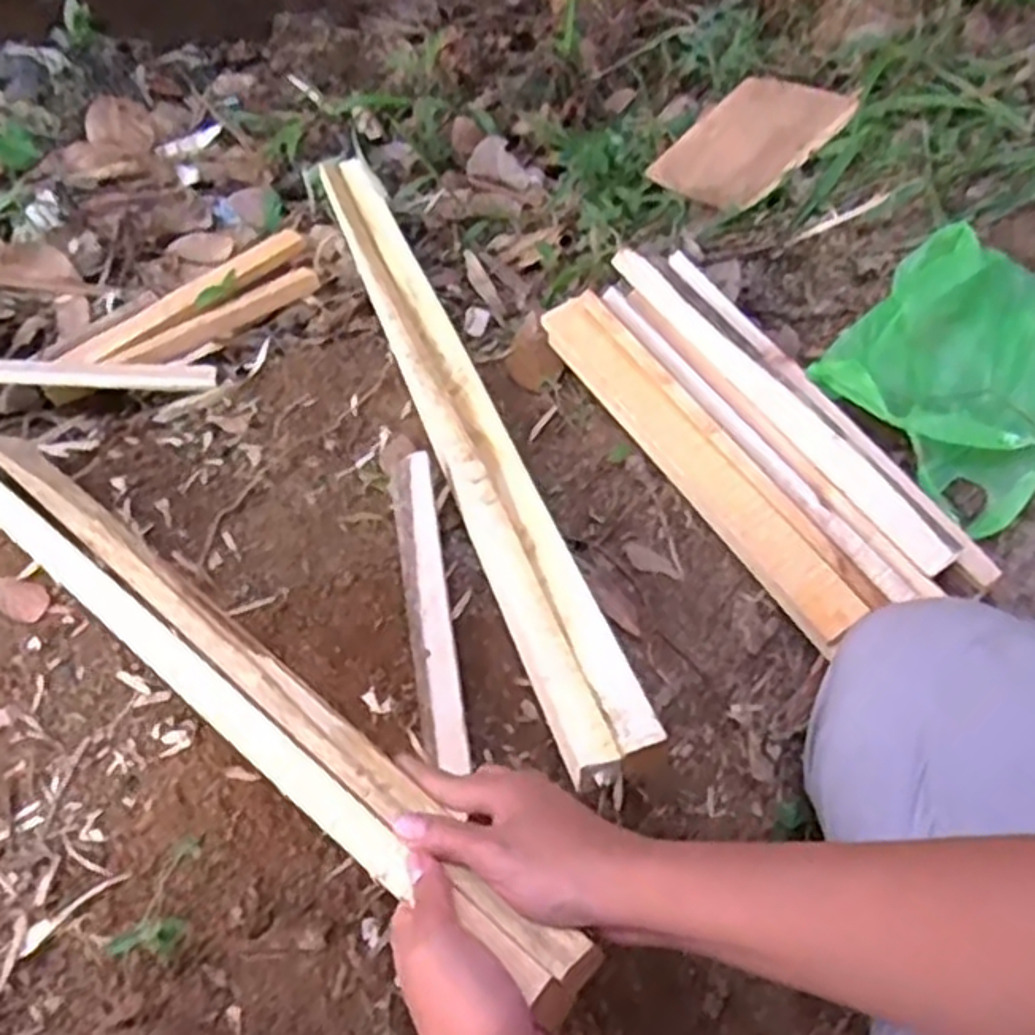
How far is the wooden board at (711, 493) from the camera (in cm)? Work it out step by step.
Edge pixels: (564, 302), (849, 627)
Physical size: about 36.7 cm
Size in pixels = sqrt((849 - 564)^2 + (627 - 302)^2) = 432 px
Focal length: about 940 px
Depth = focal length * physical size / size in pixels = 940 * 36.7 / 432 = 79.9 cm
